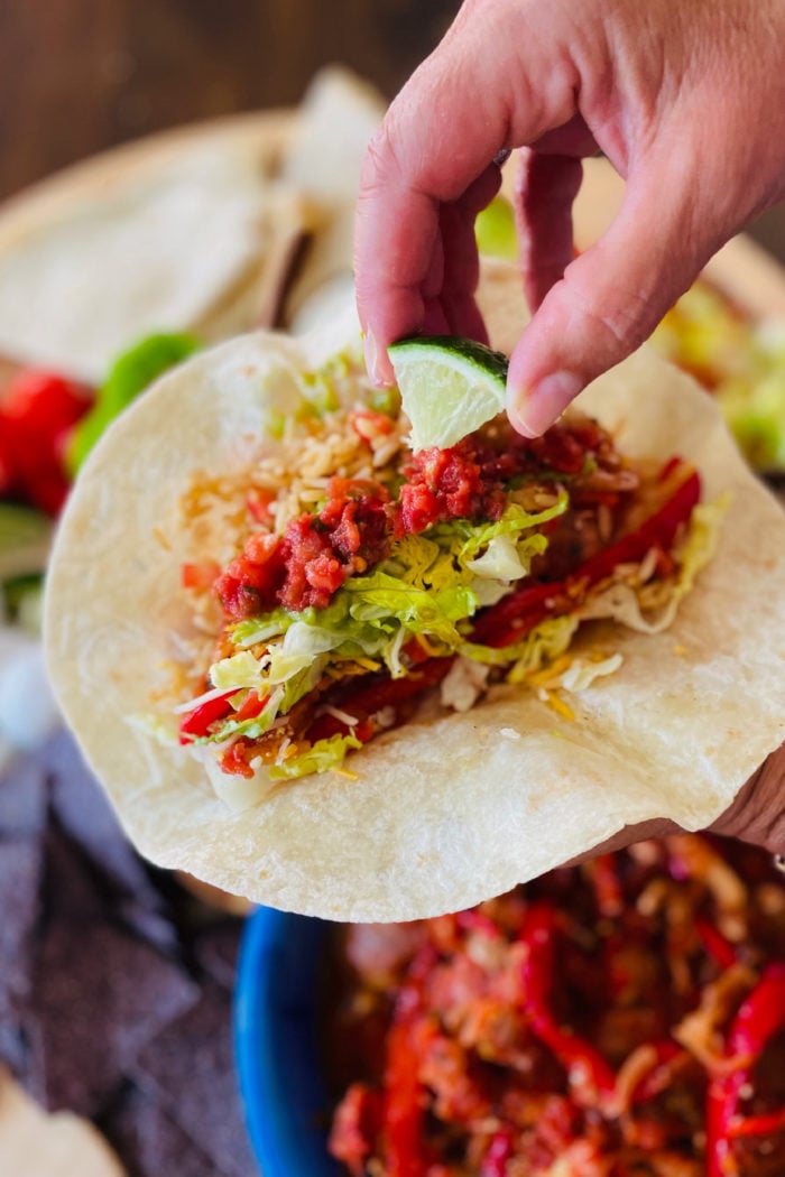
Operator: how far the lime wedge at column 448, row 386 from the red bell pepper strip at column 585, row 574
In m, please.
Robot: Best guess: 0.072m.
Operator: Straight-line distance, the spot at pixel column 489, row 827 to the spot at pixel column 264, row 657, in m?
Robot: That's roughly 0.069m.
Operator: I'm wondering how far the spot at pixel column 443, row 859 is from the spot at pixel column 398, row 210. In m, please.
Robot: Looks like 0.156m.
